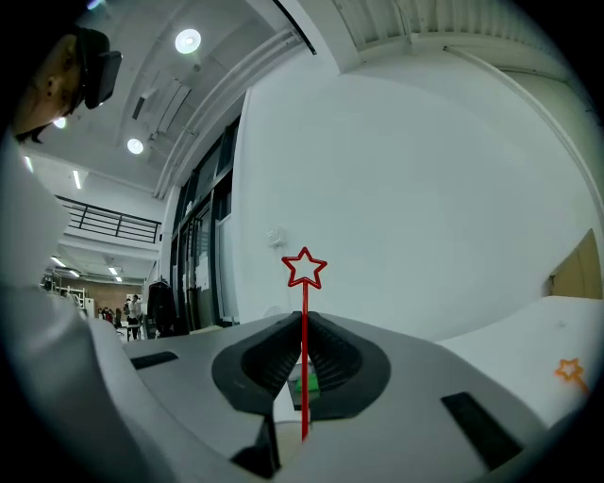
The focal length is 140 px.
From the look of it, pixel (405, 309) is 0.376 meters from the camera.
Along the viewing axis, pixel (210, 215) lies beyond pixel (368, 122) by 1.135 meters.
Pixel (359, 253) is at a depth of 0.495 meters.
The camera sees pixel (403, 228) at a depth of 0.426 meters.
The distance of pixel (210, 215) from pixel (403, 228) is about 2.034 meters.
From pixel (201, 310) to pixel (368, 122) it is 2.609 meters.
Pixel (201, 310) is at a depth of 1.648 meters.
